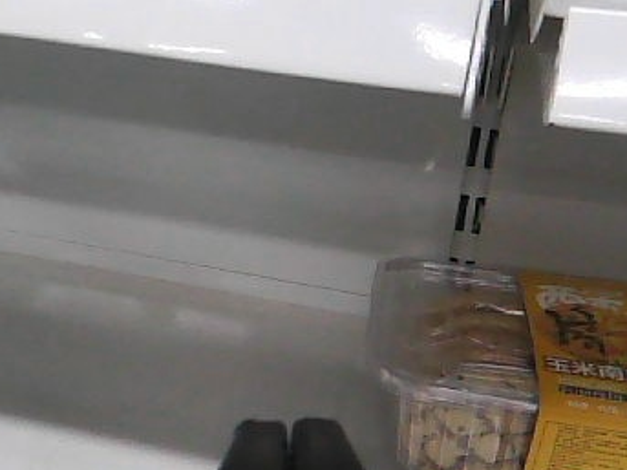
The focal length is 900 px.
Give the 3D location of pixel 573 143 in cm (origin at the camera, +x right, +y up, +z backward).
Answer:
(17.1, 6.0, -60.5)

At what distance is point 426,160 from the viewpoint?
0.64m

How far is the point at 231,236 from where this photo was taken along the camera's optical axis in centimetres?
69.7

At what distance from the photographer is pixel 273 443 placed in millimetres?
107

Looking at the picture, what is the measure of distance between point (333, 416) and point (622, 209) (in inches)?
9.36

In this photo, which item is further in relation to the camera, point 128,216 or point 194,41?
point 128,216

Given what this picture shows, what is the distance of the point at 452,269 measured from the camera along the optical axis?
1.881 ft

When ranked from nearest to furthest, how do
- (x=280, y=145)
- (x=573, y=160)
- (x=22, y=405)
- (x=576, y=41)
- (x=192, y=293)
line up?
(x=576, y=41)
(x=22, y=405)
(x=573, y=160)
(x=280, y=145)
(x=192, y=293)

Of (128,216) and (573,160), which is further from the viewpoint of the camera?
(128,216)

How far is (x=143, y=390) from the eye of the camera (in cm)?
58.4

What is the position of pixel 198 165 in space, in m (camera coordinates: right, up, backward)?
(-0.087, 0.052, -0.680)

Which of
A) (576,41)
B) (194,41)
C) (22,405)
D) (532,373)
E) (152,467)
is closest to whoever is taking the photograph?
(576,41)

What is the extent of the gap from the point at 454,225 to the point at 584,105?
42.9cm

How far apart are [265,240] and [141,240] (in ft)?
0.34

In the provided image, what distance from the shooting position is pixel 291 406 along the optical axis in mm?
579

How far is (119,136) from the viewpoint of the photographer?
68.7 centimetres

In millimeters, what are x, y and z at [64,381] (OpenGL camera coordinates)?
(-163, -96, -589)

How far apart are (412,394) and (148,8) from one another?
10.33 inches

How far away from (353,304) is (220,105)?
0.18 meters

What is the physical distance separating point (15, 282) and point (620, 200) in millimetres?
452

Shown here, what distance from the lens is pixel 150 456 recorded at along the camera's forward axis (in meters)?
0.52

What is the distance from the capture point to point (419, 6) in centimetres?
25.1

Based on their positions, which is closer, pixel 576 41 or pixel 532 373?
pixel 576 41
